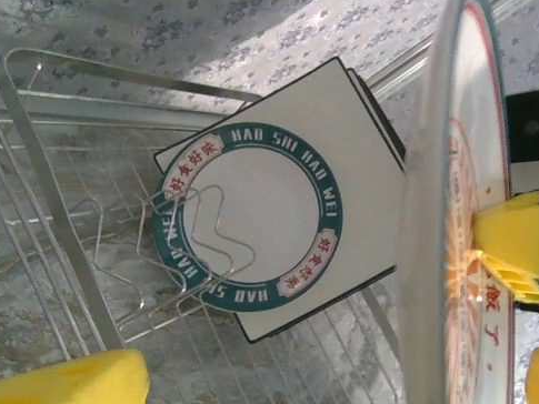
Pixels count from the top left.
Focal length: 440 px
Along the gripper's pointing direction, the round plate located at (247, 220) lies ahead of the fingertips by 30.9cm.
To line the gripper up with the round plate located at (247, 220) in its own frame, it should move 8.5cm left and 12.1cm down.
